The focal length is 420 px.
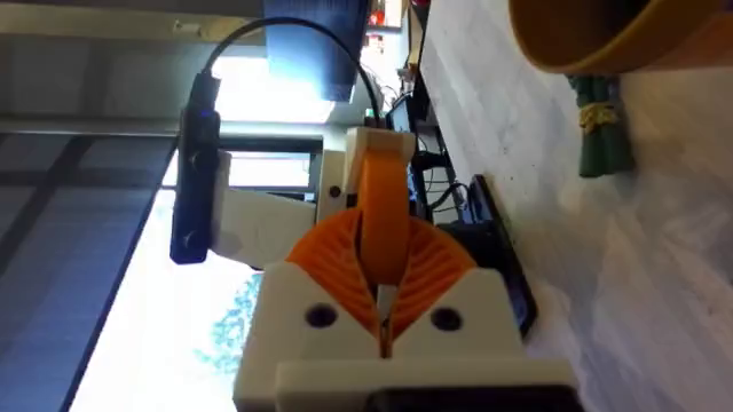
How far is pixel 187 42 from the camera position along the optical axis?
10.808ft

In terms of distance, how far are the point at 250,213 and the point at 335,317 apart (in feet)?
0.850

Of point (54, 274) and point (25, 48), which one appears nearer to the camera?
point (54, 274)

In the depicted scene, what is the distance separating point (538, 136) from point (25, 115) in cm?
441.4

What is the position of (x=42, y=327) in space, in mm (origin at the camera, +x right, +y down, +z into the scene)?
(-1916, 747, 2438)

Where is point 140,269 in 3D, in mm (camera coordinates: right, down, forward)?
(-1618, 487, 2929)

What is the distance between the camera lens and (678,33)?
128 mm

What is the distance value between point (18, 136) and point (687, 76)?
450.7 cm

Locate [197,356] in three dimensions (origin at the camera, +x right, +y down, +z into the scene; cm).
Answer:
(-110.7, 99.8, 266.5)

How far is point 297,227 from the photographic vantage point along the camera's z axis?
0.350m

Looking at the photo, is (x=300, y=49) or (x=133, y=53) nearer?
(x=300, y=49)

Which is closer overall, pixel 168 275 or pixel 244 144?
pixel 168 275

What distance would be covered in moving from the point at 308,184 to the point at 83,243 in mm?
1744

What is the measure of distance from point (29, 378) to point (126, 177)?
157.1 centimetres

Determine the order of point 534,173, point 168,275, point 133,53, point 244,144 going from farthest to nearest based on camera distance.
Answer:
point 244,144 > point 133,53 > point 168,275 > point 534,173

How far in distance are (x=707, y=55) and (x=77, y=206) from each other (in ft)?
12.159

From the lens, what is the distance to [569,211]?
12.91 inches

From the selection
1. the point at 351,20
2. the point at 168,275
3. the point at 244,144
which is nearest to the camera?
the point at 351,20

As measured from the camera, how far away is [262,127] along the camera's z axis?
3.884 meters

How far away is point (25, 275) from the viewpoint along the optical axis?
2.641 m

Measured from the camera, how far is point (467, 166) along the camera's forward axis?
0.582 m

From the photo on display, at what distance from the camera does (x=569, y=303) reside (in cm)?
32.7

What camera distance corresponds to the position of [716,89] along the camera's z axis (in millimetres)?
203
